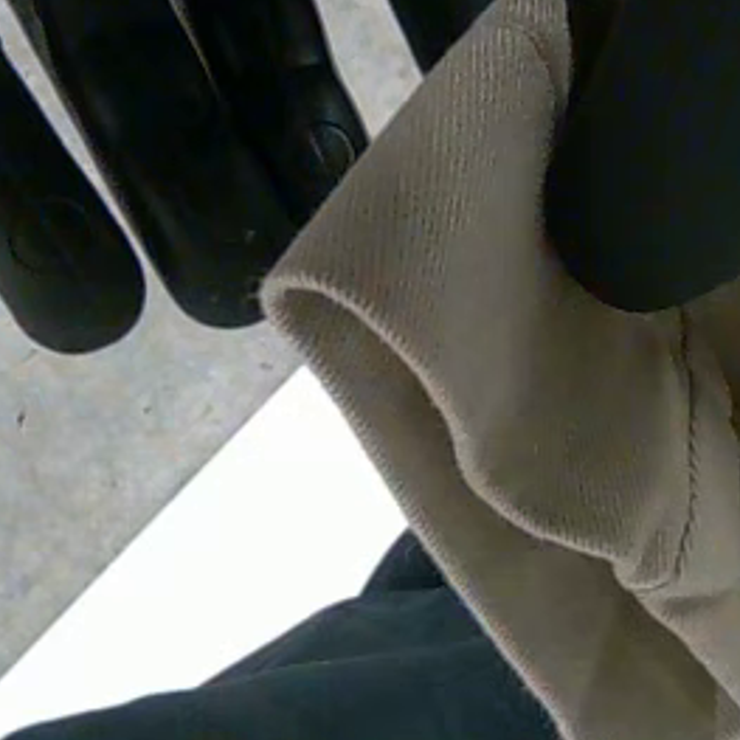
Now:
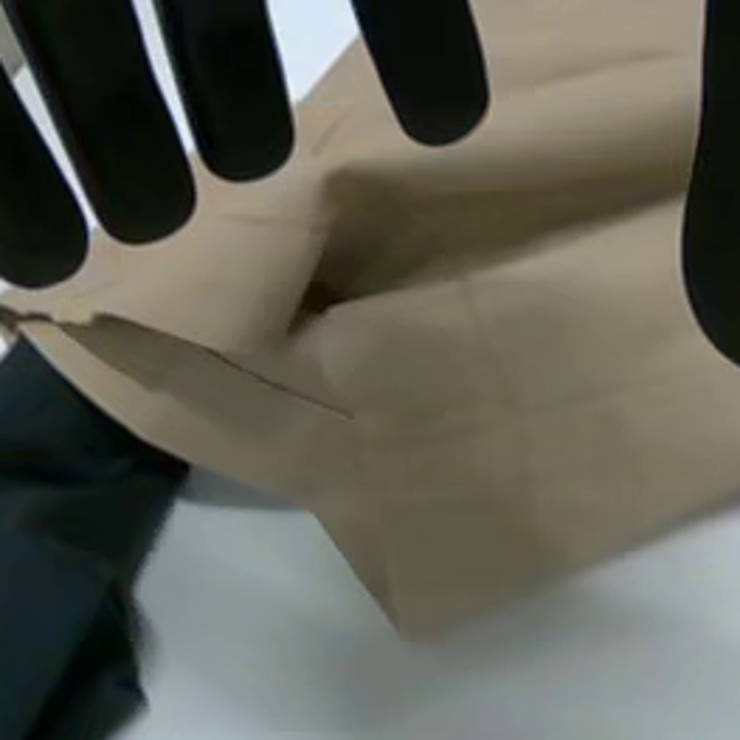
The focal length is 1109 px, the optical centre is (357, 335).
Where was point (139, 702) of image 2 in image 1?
out of view
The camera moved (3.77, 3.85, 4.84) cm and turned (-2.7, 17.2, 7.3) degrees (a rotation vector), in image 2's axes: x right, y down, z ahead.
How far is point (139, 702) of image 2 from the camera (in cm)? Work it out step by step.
Match in image 1: out of view, so can't triangulate
Depth by eye ≈ 27.0 cm
